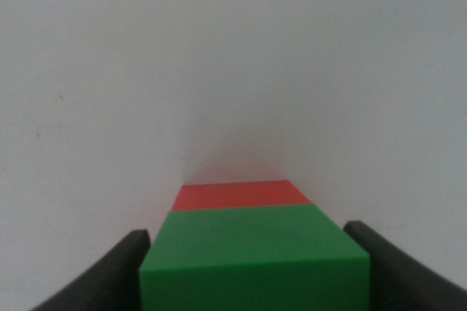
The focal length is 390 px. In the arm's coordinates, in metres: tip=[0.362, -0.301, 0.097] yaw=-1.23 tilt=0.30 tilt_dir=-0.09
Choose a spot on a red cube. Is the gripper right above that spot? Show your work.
Red cube: at (239, 194)
Where the gripper would land: (252, 257)
Error right in the picture ≈ 0.001 m
Error up in the picture ≈ 0.012 m
Picture right, in the arm's axes = (cos(yaw), sin(yaw)) = (cos(-1.23), sin(-1.23)) = (0.334, -0.942)
Picture up, in the arm's axes = (-sin(yaw), cos(yaw)) = (0.942, 0.334)
Move = error right · picture right + error up · picture up = 0.001 · (0.334, -0.942) + 0.012 · (0.942, 0.334) = (0.012, 0.003) m
Goal = tip + move = (0.362, -0.301) + (0.012, 0.003) = (0.374, -0.298) m
Distance to move = √(0.012² + 0.003²) = 0.012 m
Lined up (within 0.02 m)? 0.012 < 0.02, so yes
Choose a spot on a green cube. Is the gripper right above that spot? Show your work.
Green cube: at (252, 258)
Where the gripper would land: (252, 257)
Error right in the picture ≈ -0.004 m
Error up in the picture ≈ 0.010 m
Picture right, in the arm's axes = (cos(yaw), sin(yaw)) = (cos(-1.23), sin(-1.23)) = (0.334, -0.942)
Picture up, in the arm's axes = (-sin(yaw), cos(yaw)) = (0.942, 0.334)
Move = error right · picture right + error up · picture up = -0.004 · (0.334, -0.942) + 0.010 · (0.942, 0.334) = (0.008, 0.007) m
Goal = tip + move = (0.362, -0.301) + (0.008, 0.007) = (0.370, -0.294) m
Distance to move = √(0.008² + 0.007²) = 0.011 m
Lined up (within 0.02 m)? 0.011 < 0.02, so yes
